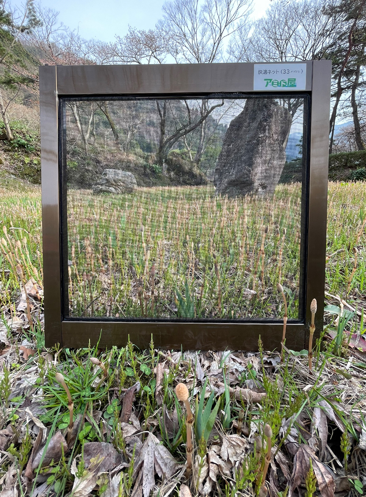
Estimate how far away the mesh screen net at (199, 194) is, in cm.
33.9
